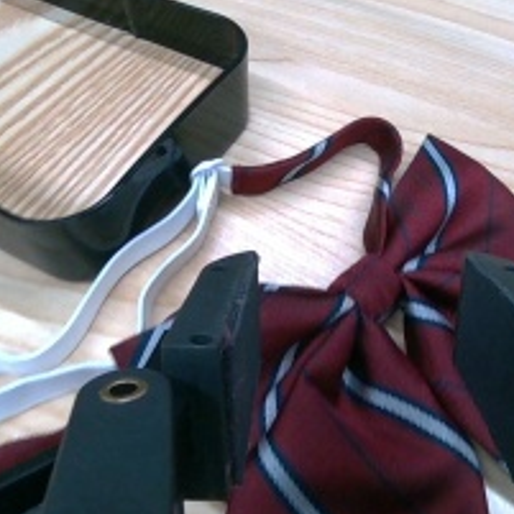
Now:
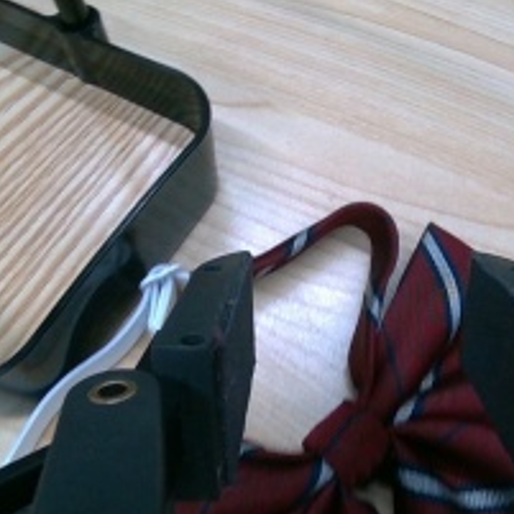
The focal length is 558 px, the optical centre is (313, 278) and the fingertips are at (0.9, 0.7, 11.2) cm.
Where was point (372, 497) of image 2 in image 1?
[386, 325]
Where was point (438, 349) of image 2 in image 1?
[438, 224]
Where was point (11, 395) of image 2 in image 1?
[78, 254]
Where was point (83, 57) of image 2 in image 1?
[139, 15]
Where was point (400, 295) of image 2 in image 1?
[405, 182]
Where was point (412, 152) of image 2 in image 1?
[412, 93]
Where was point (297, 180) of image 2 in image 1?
[316, 113]
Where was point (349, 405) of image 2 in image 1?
[366, 259]
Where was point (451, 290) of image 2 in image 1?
[448, 180]
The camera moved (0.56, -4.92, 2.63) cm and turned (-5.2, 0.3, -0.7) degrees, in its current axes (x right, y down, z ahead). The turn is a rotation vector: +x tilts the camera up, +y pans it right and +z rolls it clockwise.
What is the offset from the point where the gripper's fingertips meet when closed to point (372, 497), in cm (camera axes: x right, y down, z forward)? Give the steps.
Same point in image 1: (386, 325)
Lens distortion: small
Corrected for the turn = (386, 325) rotated by (5.2, -0.3, 0.7) degrees = (383, 275)
Shift in y = 275 − 497 = -222 px
Pixels from centre = 275 − 278 = -3 px
Depth = (focal length × move down − pixels from centre × move ahead) ÷ shift = (558 × (-4.92) − (-3) × 2.63) ÷ (-222) = (-2745.36 − (-7.89)) ÷ (-222) = -2737.47 ÷ (-222) = 12.3 cm
Right of the camera = (x − centre x) × depth ÷ focal length = (372 − 313) × 12.3 ÷ 558 = 1.3 cm
Down from the camera = (y − centre y) × depth ÷ focal length = (497 − 278) × 12.3 ÷ 558 = 4.8 cm
From the fingertips = (right, down, depth) − fingertips = (1.3, 4.8, 12.3) − (0.9, 0.7, 11.2) = (0.4, 4.1, 1.1) cm
Would closing now pinch that exact spot? no
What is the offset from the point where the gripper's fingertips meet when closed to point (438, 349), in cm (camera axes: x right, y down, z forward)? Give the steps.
Same point in image 1: (438, 224)
Lens distortion: small
Corrected for the turn = (438, 224) rotated by (5.2, -0.3, 0.7) degrees = (437, 174)
Shift in y = 174 − 349 = -175 px
Pixels from centre = 174 − 278 = -104 px
Depth = (focal length × move down − pixels from centre × move ahead) ÷ shift = (558 × (-4.92) − (-104) × 2.63) ÷ (-175) = (-2745.36 − (-273.52)) ÷ (-175) = -2471.84 ÷ (-175) = 14.1 cm
Right of the camera = (x − centre x) × depth ÷ focal length = (438 − 313) × 14.1 ÷ 558 = 3.2 cm
Down from the camera = (y − centre y) × depth ÷ focal length = (349 − 278) × 14.1 ÷ 558 = 1.8 cm
From the fingertips = (right, down, depth) − fingertips = (3.2, 1.8, 14.1) − (0.9, 0.7, 11.2) = (2.3, 1.1, 2.9) cm
Would closing now pinch that exact spot? no
